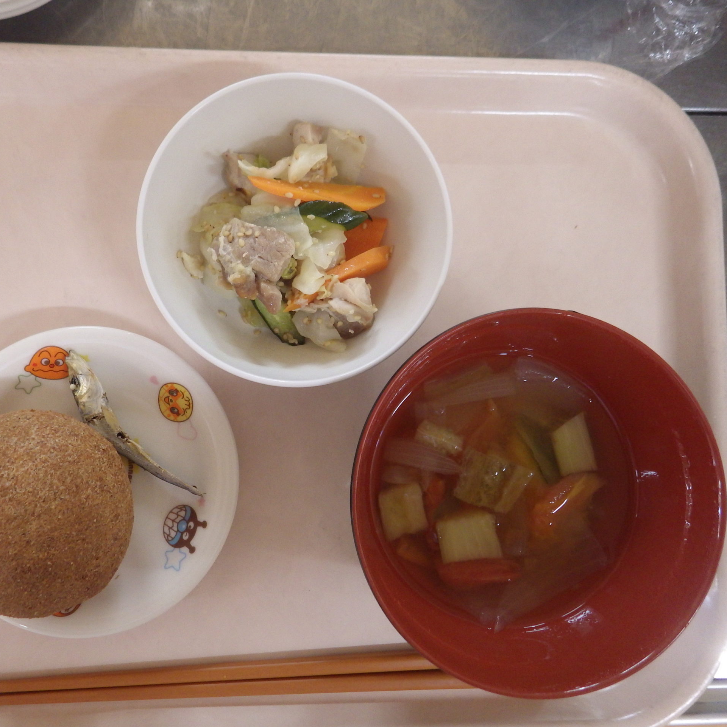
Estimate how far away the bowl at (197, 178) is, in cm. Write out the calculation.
Edge pixels: (137, 228), (452, 228)
True size ~ 11.9 cm
Size in pixels = 452 - 137 = 315 px
Focal length ~ 700 px
Depth = focal length * true size / size in pixels = 700 * 11.9 / 315 = 26.4 cm
